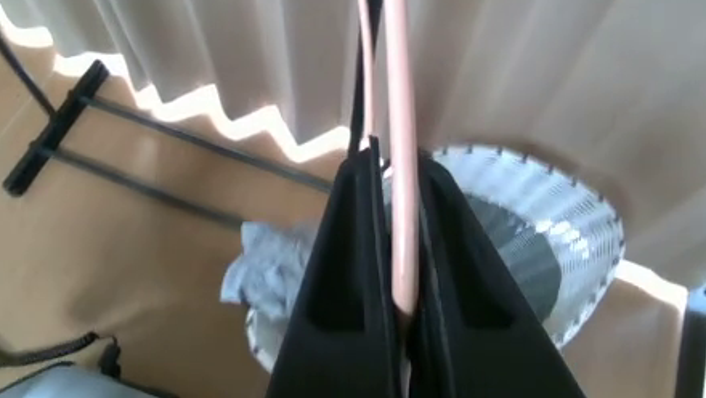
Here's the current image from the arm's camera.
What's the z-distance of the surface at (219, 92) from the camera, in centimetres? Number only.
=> 116.4
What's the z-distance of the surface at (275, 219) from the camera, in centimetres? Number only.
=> 117.1
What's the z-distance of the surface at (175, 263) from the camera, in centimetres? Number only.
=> 112.1
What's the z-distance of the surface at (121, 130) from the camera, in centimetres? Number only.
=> 122.9
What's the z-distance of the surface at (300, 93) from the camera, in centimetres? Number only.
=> 111.6
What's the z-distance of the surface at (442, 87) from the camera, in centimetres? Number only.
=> 98.0
